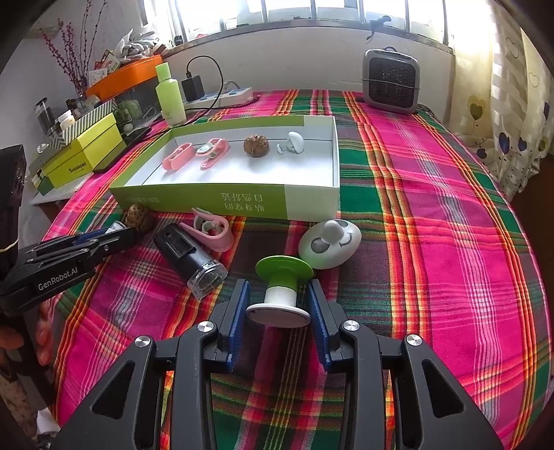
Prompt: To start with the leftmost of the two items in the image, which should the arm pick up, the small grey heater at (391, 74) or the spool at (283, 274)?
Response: the spool

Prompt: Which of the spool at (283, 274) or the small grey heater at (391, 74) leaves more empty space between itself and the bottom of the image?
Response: the small grey heater

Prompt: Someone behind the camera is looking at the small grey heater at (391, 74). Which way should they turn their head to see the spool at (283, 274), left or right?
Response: left

